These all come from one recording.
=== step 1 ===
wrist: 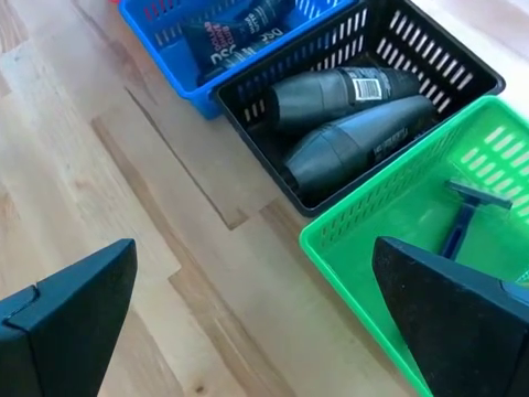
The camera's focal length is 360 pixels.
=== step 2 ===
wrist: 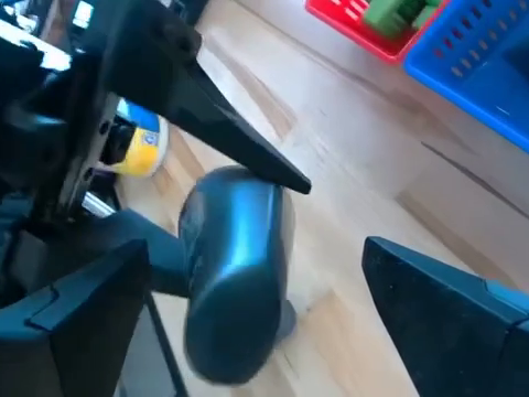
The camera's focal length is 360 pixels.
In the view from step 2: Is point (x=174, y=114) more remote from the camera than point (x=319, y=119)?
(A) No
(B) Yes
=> (A) No
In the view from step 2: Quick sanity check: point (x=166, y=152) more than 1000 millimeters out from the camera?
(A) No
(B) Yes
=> (A) No
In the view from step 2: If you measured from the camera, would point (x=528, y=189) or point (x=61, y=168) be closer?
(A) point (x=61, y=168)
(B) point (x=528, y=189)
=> (A) point (x=61, y=168)
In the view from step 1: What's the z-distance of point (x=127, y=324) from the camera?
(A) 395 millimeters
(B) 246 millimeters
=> (B) 246 millimeters
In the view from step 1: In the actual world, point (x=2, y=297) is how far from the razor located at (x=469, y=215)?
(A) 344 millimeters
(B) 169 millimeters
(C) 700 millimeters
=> (A) 344 millimeters
